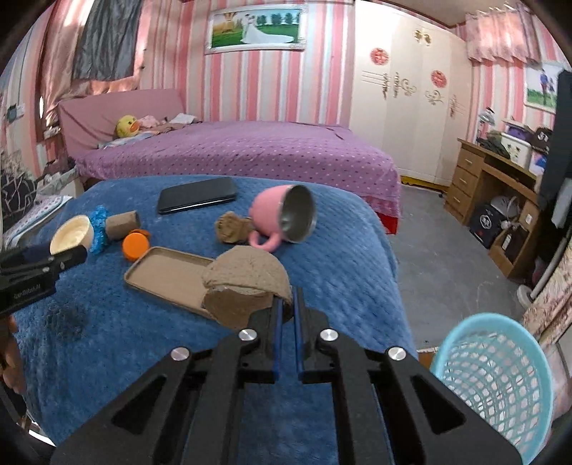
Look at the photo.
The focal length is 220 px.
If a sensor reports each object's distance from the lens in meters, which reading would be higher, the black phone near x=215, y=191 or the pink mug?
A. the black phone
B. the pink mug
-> A.
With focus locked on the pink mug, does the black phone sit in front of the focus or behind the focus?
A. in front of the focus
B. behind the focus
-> B.
